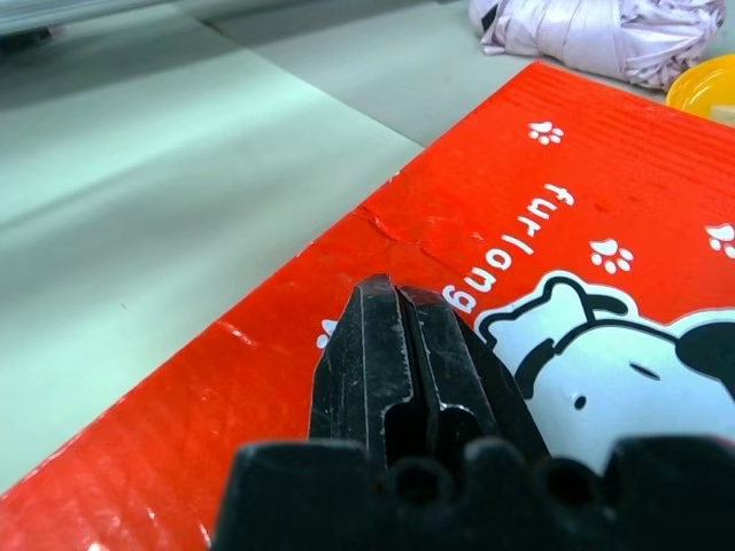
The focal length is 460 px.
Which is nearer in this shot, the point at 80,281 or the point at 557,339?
the point at 557,339

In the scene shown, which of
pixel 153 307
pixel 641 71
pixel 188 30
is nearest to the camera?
pixel 153 307

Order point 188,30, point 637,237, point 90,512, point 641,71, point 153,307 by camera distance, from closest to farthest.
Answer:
point 90,512 → point 637,237 → point 153,307 → point 641,71 → point 188,30

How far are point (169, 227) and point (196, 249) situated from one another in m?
0.025

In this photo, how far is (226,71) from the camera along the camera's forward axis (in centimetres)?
35.4

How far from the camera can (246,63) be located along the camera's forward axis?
36.1cm

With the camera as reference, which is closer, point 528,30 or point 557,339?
point 557,339

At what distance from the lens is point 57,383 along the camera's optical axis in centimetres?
18.2

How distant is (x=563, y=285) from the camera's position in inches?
4.86

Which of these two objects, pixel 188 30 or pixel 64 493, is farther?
pixel 188 30

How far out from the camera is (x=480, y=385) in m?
0.067

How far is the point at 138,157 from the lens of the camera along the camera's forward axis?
284 mm

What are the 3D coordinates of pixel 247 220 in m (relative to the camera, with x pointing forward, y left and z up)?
(0.243, 0.062, 0.029)

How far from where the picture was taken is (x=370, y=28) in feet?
1.293

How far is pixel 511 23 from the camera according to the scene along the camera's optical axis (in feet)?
1.067

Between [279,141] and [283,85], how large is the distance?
0.073 meters

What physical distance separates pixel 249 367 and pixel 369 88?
27.3 centimetres

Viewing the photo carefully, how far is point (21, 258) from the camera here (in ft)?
0.749

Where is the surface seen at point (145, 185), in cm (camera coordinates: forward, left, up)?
(26.6, 12.8, 5.3)

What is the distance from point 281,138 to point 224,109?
5.8 cm

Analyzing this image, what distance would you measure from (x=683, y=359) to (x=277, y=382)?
9.7 cm

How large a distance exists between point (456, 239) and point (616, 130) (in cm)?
8.7

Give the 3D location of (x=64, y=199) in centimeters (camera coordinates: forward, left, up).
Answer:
(25.9, 17.2, 4.4)
